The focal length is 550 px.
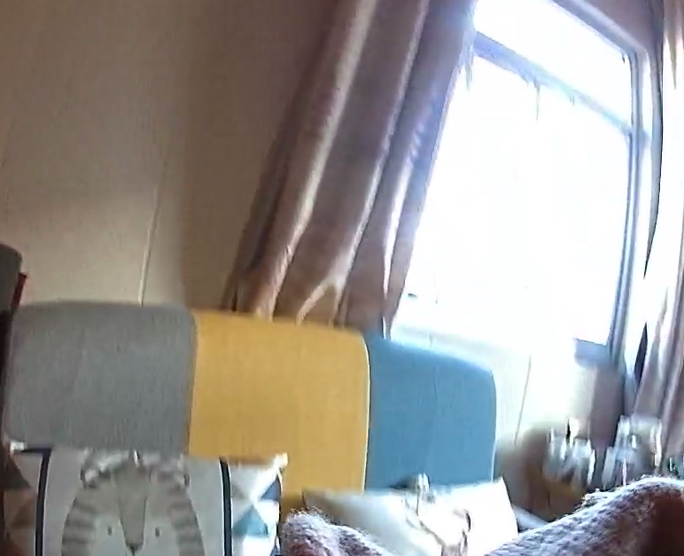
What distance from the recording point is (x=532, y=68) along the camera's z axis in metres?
1.879

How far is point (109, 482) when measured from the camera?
2.648ft

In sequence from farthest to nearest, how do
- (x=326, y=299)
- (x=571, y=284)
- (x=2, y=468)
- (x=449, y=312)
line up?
(x=571, y=284)
(x=449, y=312)
(x=326, y=299)
(x=2, y=468)

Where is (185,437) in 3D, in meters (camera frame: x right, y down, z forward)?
(-0.296, 0.292, 0.967)

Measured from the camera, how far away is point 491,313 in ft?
5.595

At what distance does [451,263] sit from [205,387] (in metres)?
0.906

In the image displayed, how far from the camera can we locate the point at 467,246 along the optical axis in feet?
5.529

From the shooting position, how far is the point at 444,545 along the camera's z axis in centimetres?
96.9

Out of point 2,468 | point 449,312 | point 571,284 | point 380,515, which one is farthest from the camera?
point 571,284

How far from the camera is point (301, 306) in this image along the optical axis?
1.273 metres

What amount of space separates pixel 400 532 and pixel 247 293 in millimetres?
643

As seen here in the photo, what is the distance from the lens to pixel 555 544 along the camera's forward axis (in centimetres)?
14.1

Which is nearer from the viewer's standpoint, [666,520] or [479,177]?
[666,520]

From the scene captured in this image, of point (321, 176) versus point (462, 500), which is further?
point (321, 176)

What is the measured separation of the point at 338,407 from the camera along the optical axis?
112.1 cm

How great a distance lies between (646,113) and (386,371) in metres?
1.794

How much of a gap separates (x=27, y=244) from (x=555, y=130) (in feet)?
5.810

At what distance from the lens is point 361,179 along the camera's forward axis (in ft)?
4.237

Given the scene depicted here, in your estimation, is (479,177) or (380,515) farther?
(479,177)

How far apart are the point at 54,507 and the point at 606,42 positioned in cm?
261.4

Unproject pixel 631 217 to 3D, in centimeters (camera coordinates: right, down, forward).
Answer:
(118.8, -31.4, 205.4)

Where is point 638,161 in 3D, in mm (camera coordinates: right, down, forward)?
(1249, -570, 2079)

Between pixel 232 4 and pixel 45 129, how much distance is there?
1.902 feet
